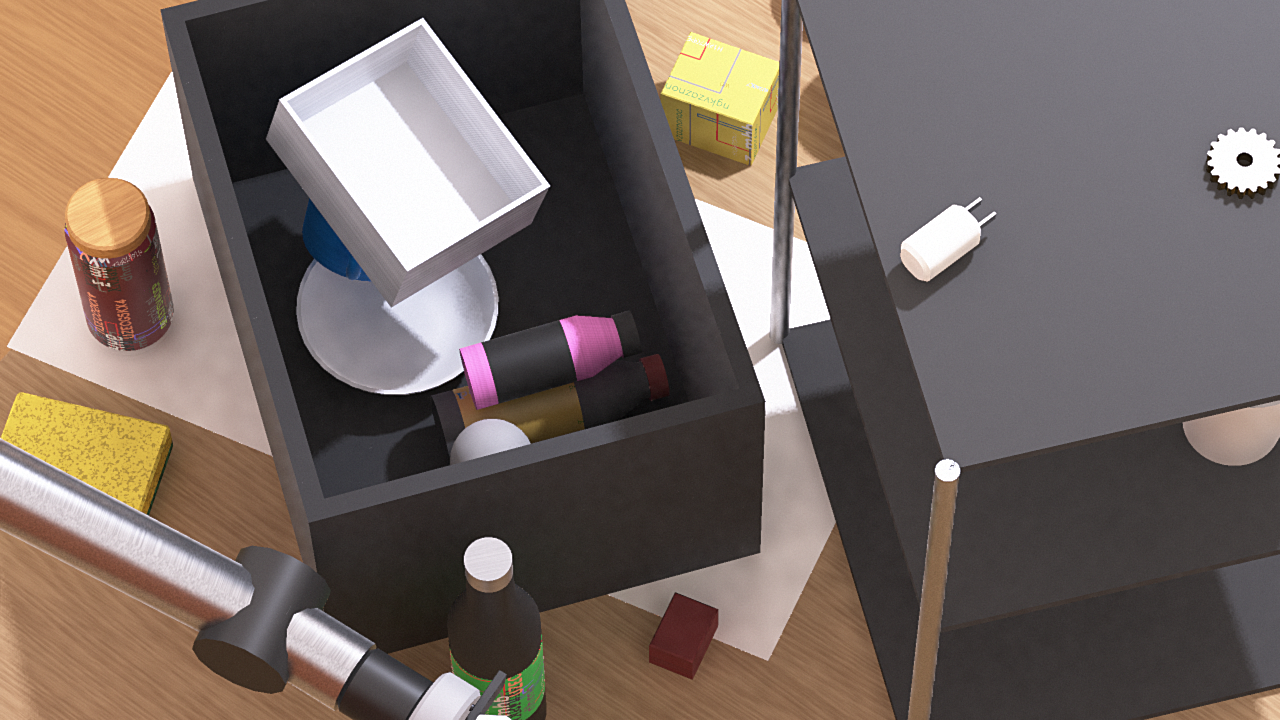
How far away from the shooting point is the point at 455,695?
2.708 meters

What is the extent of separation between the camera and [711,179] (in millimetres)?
3106

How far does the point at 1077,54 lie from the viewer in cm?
263.0

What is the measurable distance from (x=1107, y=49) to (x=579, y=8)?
1.719 ft

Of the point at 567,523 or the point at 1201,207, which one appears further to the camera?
the point at 567,523

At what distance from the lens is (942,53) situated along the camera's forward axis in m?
2.632

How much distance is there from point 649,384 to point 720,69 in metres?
0.250

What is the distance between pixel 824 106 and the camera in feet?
10.283

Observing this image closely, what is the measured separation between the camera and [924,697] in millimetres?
2759

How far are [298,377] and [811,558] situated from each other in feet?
1.248

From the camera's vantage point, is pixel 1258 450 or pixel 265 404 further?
pixel 265 404

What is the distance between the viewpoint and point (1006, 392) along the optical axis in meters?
2.520

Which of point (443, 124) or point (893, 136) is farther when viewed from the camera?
point (443, 124)

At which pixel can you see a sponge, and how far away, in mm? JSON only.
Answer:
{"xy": [93, 446], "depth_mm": 2979}

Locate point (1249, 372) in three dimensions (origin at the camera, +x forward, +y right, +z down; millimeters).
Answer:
(2525, 353, 7)

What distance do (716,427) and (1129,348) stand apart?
0.346 metres

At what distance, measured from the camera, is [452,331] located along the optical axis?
9.975ft

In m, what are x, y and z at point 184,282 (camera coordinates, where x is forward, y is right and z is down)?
(3.069, -0.321, -0.055)

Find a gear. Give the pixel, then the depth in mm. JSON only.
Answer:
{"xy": [1249, 152], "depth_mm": 2586}
